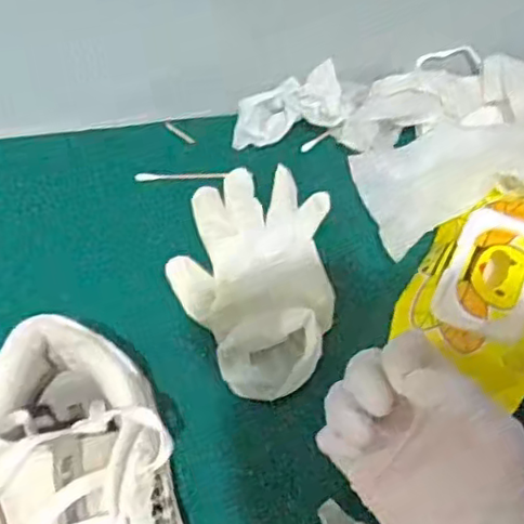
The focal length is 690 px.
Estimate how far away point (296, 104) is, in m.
0.55
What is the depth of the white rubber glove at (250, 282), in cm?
49.7
